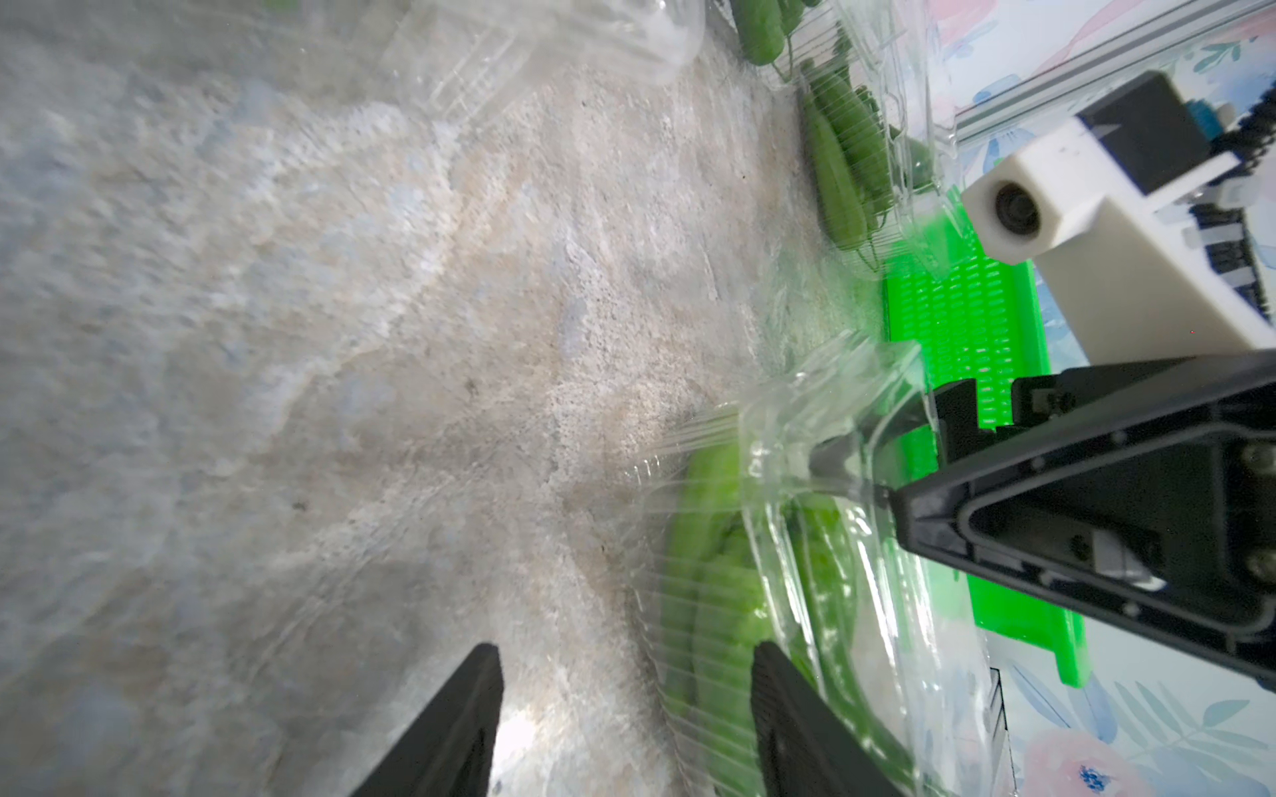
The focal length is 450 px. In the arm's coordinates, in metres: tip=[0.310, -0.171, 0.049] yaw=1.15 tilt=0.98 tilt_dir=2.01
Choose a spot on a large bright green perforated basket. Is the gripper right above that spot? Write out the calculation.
Large bright green perforated basket: at (960, 323)
Spot straight below the gripper: (536, 627)
Error right in the image ≈ 0.342 m
Error up in the image ≈ 0.161 m
Image right, in the arm's axes = (cos(yaw), sin(yaw)) = (cos(1.15), sin(1.15)) = (0.408, 0.913)
Image up, in the arm's axes = (-sin(yaw), cos(yaw)) = (-0.913, 0.408)
Move = error right × image right + error up × image up = 0.342 × (0.408, 0.913) + 0.161 × (-0.913, 0.408) = (-0.007, 0.378) m
Target = tip + move = (0.310, -0.171) + (-0.007, 0.378) = (0.303, 0.207) m
Length of the move = √((-0.007)² + 0.378²) = 0.378 m
Lined up (within 0.02 m)? 0.378 ≥ 0.02, so no
